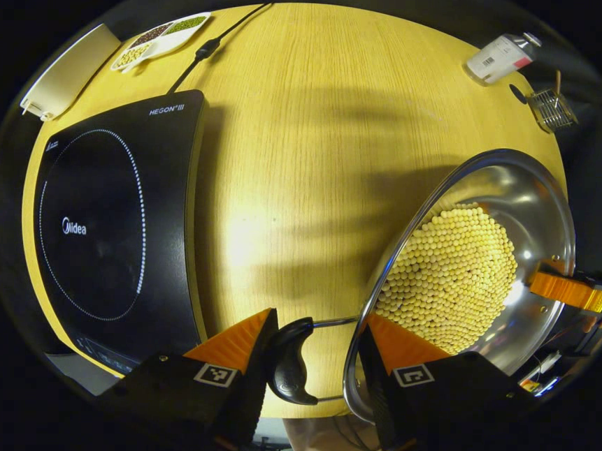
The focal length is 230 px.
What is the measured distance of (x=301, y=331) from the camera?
0.344 feet

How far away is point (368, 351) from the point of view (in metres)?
0.09

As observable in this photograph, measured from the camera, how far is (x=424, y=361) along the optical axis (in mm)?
65

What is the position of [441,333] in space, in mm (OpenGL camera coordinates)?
(132, -120, -159)

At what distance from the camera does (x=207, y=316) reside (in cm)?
16.6

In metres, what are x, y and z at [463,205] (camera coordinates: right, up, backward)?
(0.145, 0.020, -0.162)

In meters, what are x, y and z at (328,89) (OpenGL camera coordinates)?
(0.023, 0.136, -0.161)

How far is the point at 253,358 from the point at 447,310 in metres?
0.17

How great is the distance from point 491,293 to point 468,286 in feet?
0.15

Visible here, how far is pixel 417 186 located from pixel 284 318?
165 mm

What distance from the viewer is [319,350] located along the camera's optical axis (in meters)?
0.17

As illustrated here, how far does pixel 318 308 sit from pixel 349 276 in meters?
0.04

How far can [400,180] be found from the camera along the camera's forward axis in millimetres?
164

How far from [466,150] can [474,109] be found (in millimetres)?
75

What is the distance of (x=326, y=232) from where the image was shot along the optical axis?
16.4cm

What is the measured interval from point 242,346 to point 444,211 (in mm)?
185

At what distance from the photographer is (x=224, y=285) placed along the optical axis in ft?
0.54

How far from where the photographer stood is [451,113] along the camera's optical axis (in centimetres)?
16.4
